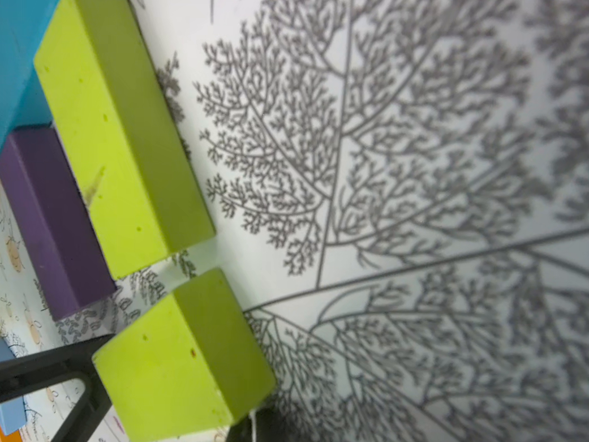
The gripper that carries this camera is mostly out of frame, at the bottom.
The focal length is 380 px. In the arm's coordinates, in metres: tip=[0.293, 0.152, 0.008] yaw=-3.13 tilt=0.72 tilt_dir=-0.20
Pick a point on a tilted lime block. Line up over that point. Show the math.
Tilted lime block: pixel (183, 361)
Where the gripper would land: (261, 421)
Gap right in the picture ≈ -0.011 m
Gap up in the picture ≈ 0.022 m
Picture right, in the arm's axes = (cos(yaw), sin(yaw)) = (cos(-3.13), sin(-3.13)) = (-1.000, -0.012)
Picture up, in the arm's axes = (-sin(yaw), cos(yaw)) = (0.012, -1.000)
Move = gap right * picture right + gap up * picture up = -0.011 * (-1.000, -0.012) + 0.022 * (0.012, -1.000) = (0.011, -0.022) m
Goal = tip + move = (0.293, 0.152) + (0.011, -0.022) = (0.304, 0.130) m
Distance to move = sqrt(0.011^2 + (-0.022)^2) = 0.025 m
Lined up before moving (within 0.02 m)? 0.025 >= 0.02, so no
